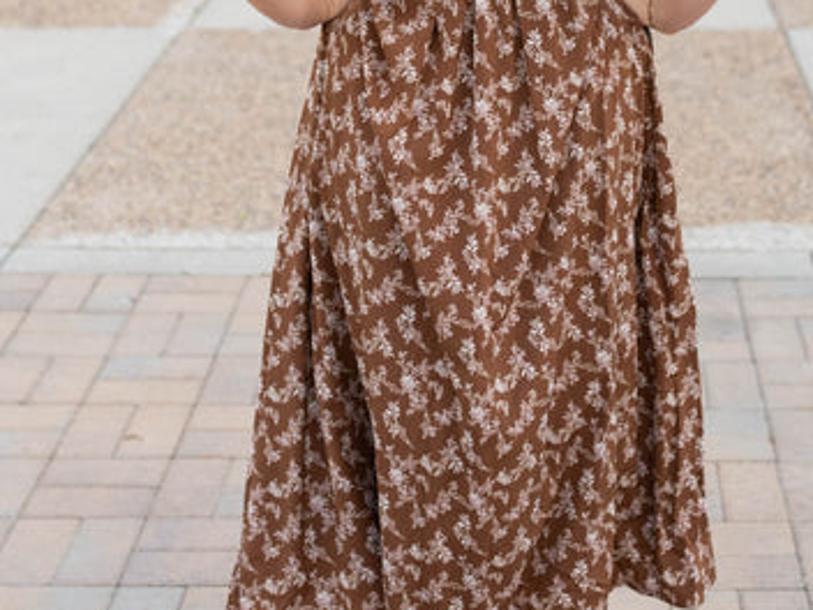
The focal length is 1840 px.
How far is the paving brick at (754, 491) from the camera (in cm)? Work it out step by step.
Endpoints: (714, 505), (785, 505)
Physical span ≈ 12.9 cm
Apparent span = 785 - 714 = 71 px
Distance from the camera = focal length * physical span / apparent span = 1840 * 12.9 / 71 = 334.3 cm
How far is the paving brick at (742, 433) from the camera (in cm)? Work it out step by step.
Endpoints: (704, 433), (769, 433)
Physical span ≈ 12.7 cm
Apparent span = 769 - 704 = 65 px
Distance from the camera = focal length * physical span / apparent span = 1840 * 12.7 / 65 = 359.5 cm
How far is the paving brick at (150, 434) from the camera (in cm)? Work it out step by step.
Endpoints: (121, 454), (188, 407)
Physical span ≈ 16.2 cm
Apparent span = sqrt((188 - 121)^2 + (454 - 407)^2) = 82 px
Distance from the camera = focal length * physical span / apparent span = 1840 * 16.2 / 82 = 363.5 cm
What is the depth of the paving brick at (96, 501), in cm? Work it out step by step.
Endpoints: (27, 503), (150, 501)
Physical span ≈ 22.5 cm
Apparent span = sqrt((150 - 27)^2 + (503 - 501)^2) = 123 px
Distance from the camera = focal length * physical span / apparent span = 1840 * 22.5 / 123 = 336.6 cm
